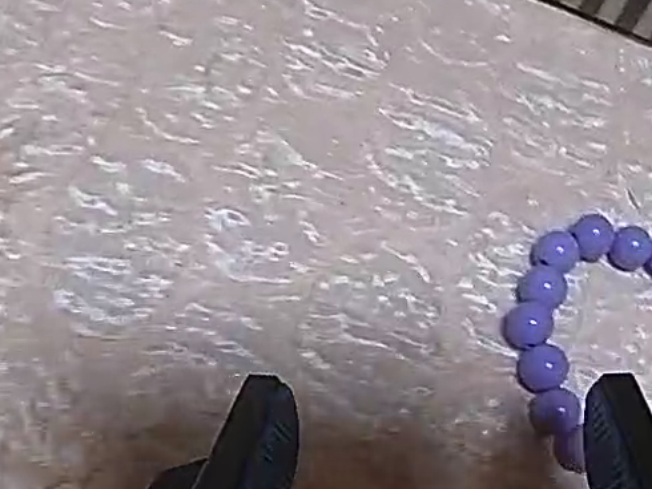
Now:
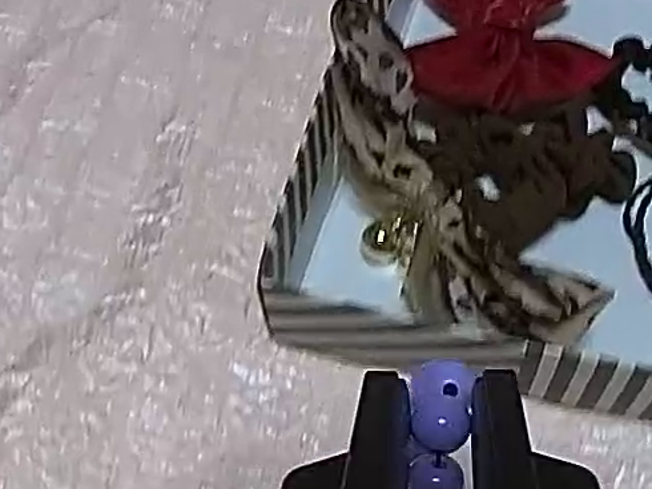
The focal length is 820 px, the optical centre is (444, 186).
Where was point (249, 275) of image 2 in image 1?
out of view
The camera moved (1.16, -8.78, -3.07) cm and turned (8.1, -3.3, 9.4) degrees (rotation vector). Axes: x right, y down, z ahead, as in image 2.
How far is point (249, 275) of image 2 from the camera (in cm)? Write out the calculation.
In image 1: out of view, so can't triangulate
Depth ≈ 26.7 cm
